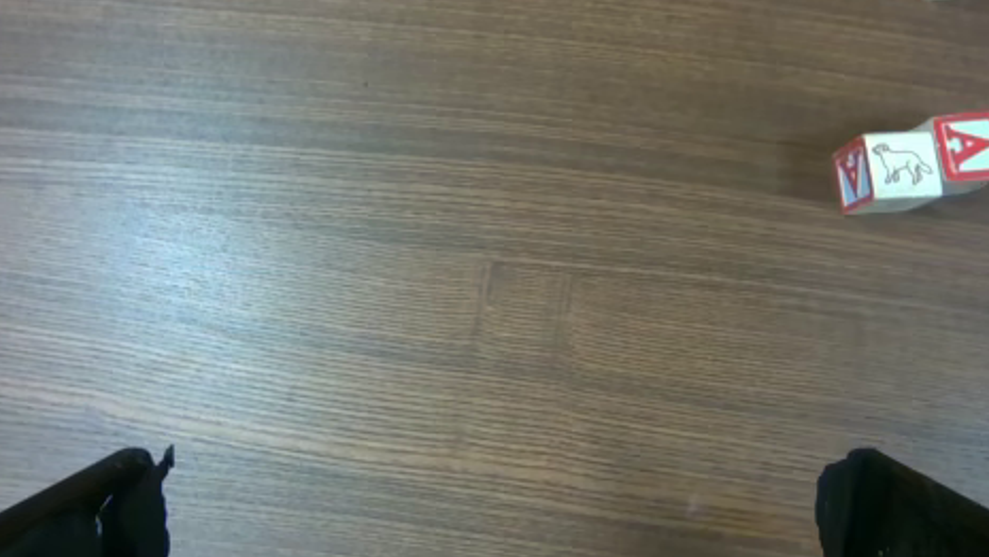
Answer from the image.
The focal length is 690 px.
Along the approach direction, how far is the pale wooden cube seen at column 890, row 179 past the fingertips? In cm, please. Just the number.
20.1
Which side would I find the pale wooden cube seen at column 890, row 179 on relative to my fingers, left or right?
right
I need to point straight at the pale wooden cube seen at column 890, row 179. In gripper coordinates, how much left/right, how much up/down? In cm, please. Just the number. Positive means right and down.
[16.1, 3.1]
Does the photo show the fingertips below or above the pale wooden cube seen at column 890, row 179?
below
